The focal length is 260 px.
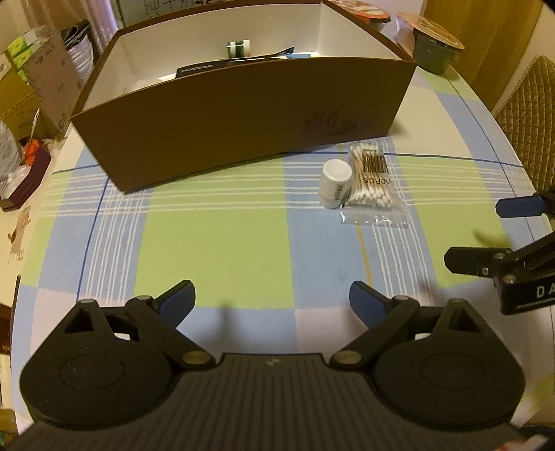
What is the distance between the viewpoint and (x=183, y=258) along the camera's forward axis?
227mm

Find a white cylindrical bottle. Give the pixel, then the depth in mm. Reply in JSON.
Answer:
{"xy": [335, 184], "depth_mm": 220}

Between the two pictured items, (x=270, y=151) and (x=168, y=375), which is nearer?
(x=168, y=375)

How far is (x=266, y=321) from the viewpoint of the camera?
0.660 feet

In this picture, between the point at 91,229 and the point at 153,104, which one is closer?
the point at 153,104

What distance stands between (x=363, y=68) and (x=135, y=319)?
0.252 meters

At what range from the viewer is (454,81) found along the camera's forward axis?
0.400 meters

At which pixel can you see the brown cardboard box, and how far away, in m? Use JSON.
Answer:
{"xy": [243, 115], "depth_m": 0.220}

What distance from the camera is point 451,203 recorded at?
0.259 m

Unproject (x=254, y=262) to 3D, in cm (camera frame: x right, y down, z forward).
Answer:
(-1.6, 3.6, 22.7)

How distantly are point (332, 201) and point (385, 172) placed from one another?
6.7 centimetres

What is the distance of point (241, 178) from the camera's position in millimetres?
273

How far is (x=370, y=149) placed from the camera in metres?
0.259

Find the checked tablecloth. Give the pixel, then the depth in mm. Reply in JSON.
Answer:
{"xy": [215, 243], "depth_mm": 236}

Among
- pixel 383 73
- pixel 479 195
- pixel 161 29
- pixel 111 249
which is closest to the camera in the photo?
pixel 383 73

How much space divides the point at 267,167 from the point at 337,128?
90 mm

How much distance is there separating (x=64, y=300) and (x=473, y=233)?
46.5cm

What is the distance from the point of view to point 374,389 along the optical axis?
0.156 ft

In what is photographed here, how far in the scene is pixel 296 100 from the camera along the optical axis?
221 millimetres

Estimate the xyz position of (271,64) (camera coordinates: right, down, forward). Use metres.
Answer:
(-0.001, -0.124, 0.180)
